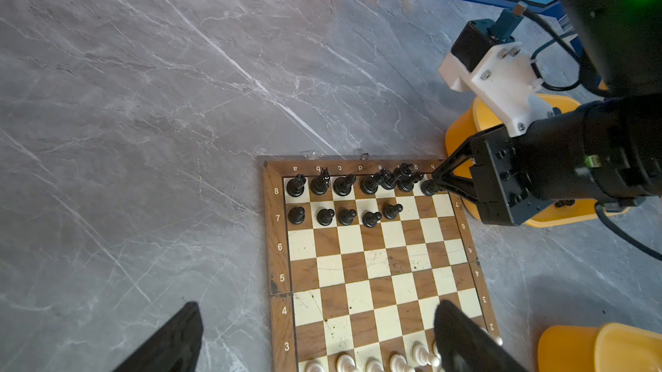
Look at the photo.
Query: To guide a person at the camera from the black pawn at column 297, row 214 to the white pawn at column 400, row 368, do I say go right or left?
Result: right
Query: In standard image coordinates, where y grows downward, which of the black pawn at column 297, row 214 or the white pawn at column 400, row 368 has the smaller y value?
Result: the black pawn
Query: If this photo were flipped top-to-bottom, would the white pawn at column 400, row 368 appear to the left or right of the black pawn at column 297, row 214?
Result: right
